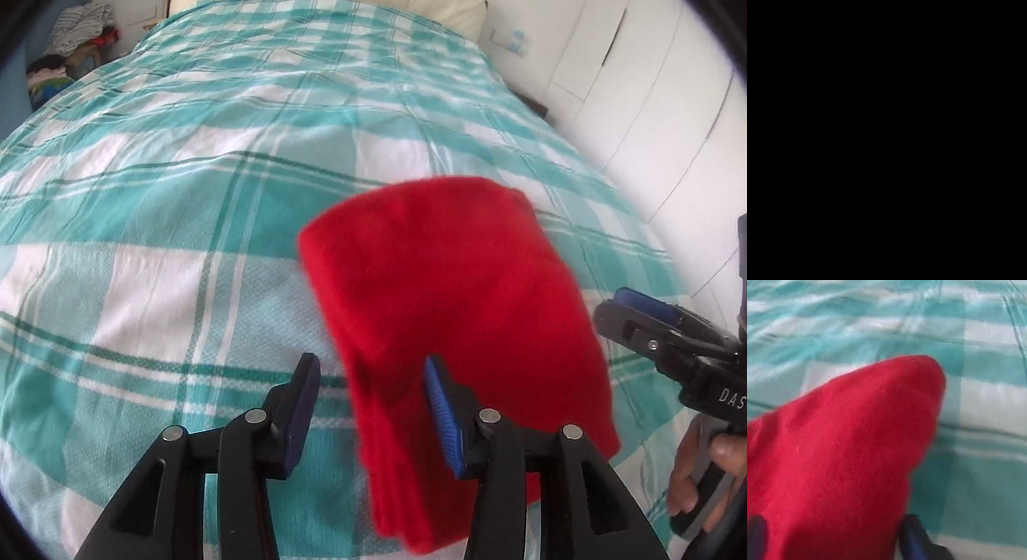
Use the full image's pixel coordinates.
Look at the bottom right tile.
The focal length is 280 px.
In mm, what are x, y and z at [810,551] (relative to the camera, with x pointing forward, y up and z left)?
(108, -56, 31)

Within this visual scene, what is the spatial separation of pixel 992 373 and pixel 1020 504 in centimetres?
16.2

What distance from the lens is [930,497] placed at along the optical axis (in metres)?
0.205

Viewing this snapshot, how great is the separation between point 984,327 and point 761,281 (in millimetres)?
772

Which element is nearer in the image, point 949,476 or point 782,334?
point 949,476

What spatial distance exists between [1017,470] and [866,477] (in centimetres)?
14.3

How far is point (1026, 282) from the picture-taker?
58.3 centimetres

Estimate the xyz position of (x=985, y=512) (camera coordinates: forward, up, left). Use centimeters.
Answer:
(19.1, -6.6, -7.5)

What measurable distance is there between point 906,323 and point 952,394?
19.1cm

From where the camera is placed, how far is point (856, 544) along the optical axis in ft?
0.361

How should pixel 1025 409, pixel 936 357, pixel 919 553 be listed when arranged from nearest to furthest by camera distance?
pixel 919 553
pixel 1025 409
pixel 936 357

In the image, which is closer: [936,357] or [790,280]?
[936,357]

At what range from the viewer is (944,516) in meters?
0.194

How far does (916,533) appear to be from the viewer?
10.0 centimetres

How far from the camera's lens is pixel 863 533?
0.370 feet

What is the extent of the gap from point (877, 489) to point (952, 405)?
0.162 meters

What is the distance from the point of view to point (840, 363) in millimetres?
332

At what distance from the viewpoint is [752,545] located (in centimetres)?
8.7

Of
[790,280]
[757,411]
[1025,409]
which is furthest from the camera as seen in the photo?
[790,280]

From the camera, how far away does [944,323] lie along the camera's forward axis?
1.358 feet

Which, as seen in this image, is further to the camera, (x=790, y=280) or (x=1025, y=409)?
(x=790, y=280)

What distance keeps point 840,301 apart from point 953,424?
1.307 ft

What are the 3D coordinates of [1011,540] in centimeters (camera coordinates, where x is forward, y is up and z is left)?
(17.5, -8.2, -9.4)
